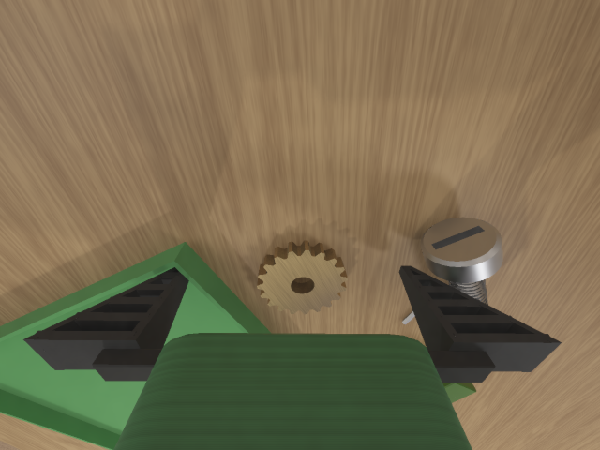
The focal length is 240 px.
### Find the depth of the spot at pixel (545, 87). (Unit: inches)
Around 3.6 in.

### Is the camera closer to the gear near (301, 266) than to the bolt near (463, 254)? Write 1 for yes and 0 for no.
0

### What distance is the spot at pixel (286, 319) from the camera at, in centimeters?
Depth: 15.8 cm.

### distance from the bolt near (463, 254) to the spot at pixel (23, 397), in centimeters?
About 32.2 cm.

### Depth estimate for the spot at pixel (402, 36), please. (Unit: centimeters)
Around 8.0 cm.

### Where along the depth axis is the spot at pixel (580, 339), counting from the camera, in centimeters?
Its depth is about 18.8 cm.

